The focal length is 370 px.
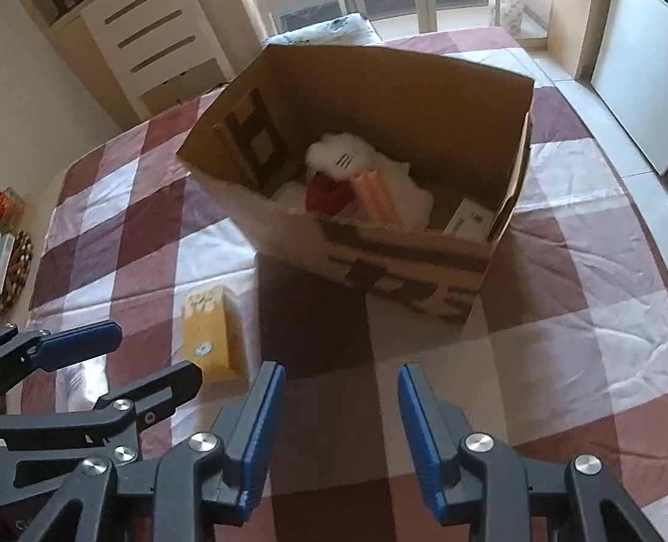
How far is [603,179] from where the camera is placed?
0.34 m

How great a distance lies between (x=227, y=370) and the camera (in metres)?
0.31

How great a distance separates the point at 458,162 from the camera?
32.2 centimetres

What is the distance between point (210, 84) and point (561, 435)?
52.20 inches

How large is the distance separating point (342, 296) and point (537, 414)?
0.21m

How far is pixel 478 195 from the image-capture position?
0.35 m

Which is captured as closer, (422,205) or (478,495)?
(478,495)

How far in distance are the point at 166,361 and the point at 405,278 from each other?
0.908ft

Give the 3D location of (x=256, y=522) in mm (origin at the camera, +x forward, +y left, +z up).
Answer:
(281, 72, -232)

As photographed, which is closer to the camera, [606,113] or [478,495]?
[478,495]

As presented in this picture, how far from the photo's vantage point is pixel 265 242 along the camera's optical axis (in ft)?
1.11

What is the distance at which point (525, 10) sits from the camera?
1526 millimetres

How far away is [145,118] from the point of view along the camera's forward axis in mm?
1128

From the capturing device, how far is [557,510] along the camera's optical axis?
0.06m

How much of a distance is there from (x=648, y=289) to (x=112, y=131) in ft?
5.37

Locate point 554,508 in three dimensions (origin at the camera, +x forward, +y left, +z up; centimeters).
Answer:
(6.2, -5.2, -5.6)

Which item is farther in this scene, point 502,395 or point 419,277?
point 502,395

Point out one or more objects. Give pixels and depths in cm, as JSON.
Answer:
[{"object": "checked cloth", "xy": [589, 289], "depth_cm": 29.8}]
